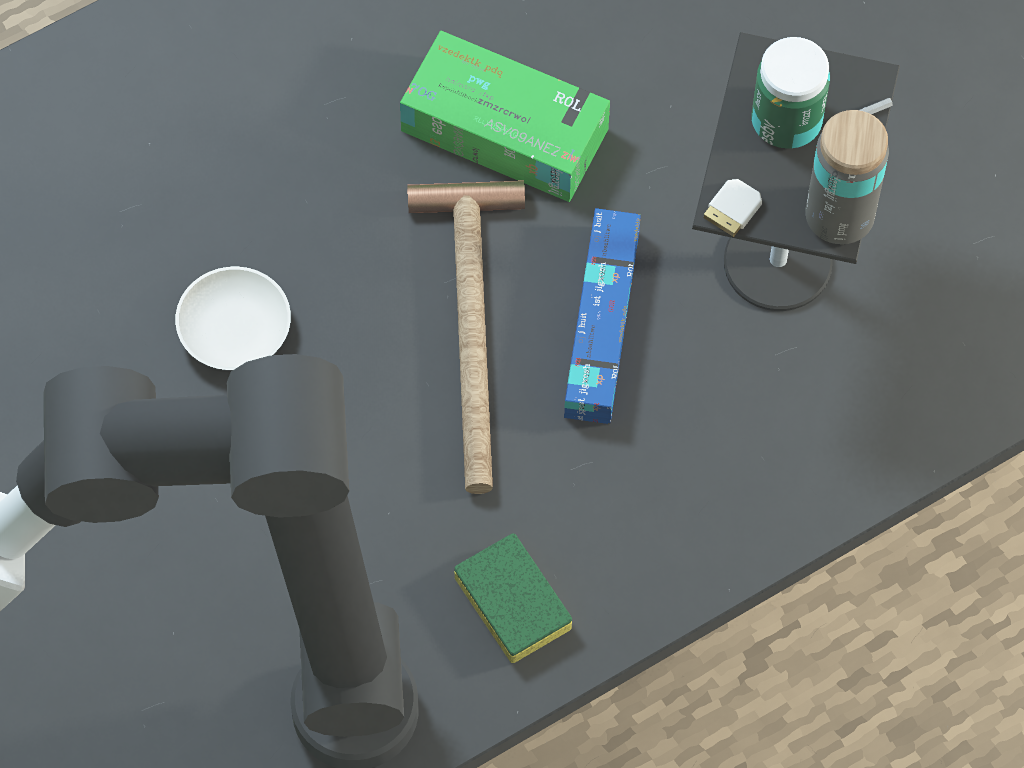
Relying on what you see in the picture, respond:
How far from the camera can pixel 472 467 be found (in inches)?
125.78

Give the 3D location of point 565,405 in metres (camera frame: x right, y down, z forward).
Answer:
(0.049, 0.020, 3.217)

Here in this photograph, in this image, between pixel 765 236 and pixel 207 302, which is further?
pixel 207 302

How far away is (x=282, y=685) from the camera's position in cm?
313.0

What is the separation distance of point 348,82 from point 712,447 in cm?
51.4

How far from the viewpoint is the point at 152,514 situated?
3.199 meters

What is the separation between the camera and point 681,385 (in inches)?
128.26

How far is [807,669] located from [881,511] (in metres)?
0.754

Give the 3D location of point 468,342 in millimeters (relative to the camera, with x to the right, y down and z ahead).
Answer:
(-40, -38, 3247)

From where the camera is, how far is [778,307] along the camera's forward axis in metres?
3.285

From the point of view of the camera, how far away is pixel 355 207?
3334 mm

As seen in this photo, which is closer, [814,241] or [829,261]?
[814,241]

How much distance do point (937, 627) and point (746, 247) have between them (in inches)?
31.56

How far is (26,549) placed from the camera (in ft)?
9.031

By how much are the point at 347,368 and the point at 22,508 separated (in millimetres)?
602

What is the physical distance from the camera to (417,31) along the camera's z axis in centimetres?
341.6

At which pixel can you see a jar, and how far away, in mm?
[790,93], 3014 mm
